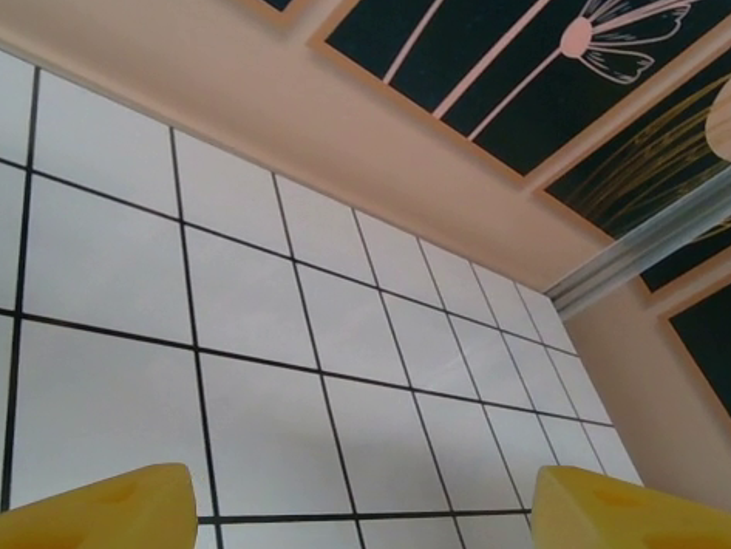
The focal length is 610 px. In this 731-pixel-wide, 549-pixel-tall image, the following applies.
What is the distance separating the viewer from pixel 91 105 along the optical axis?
0.419 metres

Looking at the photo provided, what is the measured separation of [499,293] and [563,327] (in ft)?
0.500

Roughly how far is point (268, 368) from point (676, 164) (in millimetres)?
604

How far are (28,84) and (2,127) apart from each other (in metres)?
0.051

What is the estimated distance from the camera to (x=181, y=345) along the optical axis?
0.355 meters

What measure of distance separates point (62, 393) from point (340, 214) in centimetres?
33.6

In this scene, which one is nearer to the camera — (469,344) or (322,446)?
(322,446)

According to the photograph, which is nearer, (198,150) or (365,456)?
(365,456)

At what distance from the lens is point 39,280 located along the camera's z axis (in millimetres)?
313

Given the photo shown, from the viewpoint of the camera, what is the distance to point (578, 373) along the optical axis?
0.781 metres

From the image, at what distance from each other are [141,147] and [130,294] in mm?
132

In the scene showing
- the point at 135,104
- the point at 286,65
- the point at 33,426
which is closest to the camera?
the point at 33,426

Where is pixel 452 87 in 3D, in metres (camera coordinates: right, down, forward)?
(0.079, -0.171, 0.559)

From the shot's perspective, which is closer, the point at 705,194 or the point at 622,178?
the point at 622,178

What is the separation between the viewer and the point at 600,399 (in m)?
0.787

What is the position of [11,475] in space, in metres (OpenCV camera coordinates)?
(-0.148, 0.084, 0.251)

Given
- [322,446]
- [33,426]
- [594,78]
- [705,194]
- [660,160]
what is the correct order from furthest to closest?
[705,194], [660,160], [594,78], [322,446], [33,426]

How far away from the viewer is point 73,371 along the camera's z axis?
298 mm

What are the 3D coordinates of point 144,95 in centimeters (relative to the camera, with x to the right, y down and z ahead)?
(-17.2, -14.0, 47.1)

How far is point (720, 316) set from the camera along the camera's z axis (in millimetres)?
784

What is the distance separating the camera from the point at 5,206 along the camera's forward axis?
1.063ft

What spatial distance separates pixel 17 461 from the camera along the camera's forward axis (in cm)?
25.6

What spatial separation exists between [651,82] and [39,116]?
56.3cm
